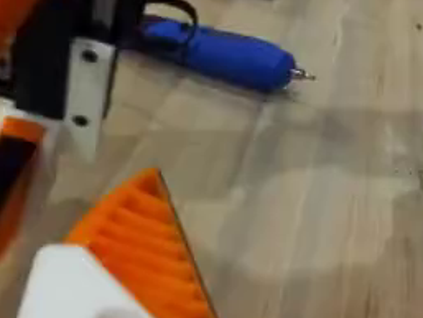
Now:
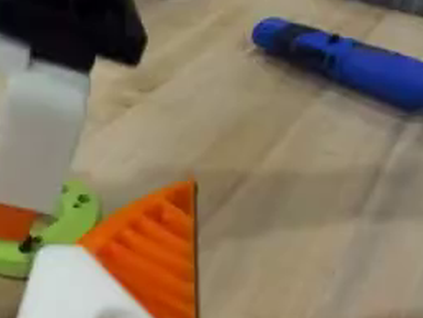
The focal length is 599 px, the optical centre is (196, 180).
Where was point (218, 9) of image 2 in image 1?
hidden
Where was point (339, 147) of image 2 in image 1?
[202, 135]
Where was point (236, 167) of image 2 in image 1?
[100, 167]
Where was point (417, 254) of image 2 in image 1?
[286, 231]
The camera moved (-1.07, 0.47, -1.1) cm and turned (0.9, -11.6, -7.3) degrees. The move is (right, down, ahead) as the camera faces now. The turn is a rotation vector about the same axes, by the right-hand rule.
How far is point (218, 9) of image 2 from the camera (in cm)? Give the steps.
In image 1: hidden, so can't triangulate
Depth by eye ≈ 74.9 cm
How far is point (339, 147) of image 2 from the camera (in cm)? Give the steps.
In image 1: (202, 135)
Lens distortion: small
Corrected for the turn = (202, 135) rotated by (-0.9, 11.6, 7.3) degrees = (330, 153)
Disparity in x = 330 - 339 = -9 px, too small to triangulate
Depth by eye ≈ 52.0 cm
